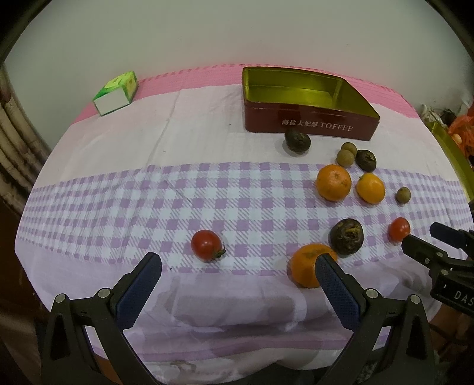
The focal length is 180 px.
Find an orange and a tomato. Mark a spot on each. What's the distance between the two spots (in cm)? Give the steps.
Orange: pixel (303, 259), depth ~ 13.5 cm
Tomato: pixel (206, 245), depth ~ 15.3 cm
Difference in the image plane ~ 8.1 cm
Depth difference = 15.3 - 13.5 = 1.8 cm
Total distance = sqrt(difference in the image plane**2 + depth difference**2) = sqrt(8.1**2 + 1.8**2) = 8.3 cm
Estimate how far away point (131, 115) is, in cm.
32.0
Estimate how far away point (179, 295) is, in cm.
14.8
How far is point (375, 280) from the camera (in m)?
0.144
